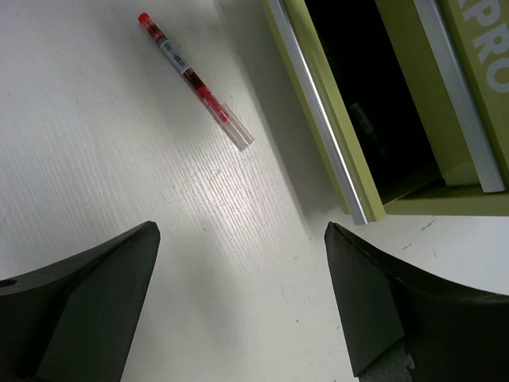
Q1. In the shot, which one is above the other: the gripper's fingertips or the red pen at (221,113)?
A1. In the shot, the red pen at (221,113) is above the gripper's fingertips.

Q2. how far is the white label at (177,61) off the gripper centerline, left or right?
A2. 6.0 cm to the left, roughly.

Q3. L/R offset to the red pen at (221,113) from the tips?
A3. 2.4 cm to the left to line up with the red pen.

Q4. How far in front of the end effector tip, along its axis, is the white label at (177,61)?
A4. About 17.3 cm.

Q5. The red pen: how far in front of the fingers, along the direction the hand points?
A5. 14.6 cm along the approach axis.

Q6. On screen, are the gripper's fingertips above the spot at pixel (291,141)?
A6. No.

